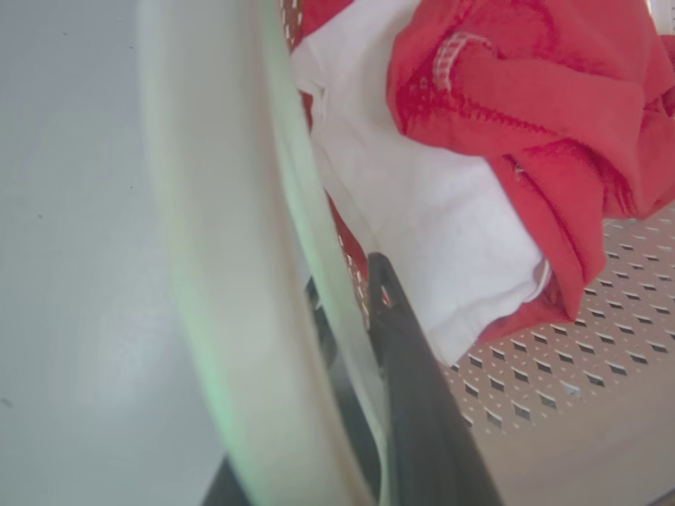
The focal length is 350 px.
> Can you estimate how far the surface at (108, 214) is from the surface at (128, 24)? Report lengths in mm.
Best guess: 174 mm.
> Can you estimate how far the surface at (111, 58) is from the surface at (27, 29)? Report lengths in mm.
Best guess: 69 mm.
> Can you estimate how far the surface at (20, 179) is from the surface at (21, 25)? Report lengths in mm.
Best guess: 134 mm.
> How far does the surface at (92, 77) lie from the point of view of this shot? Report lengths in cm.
30.8 cm or so.
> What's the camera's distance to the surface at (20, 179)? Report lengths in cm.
33.0 cm or so.
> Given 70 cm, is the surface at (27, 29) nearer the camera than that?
Yes.
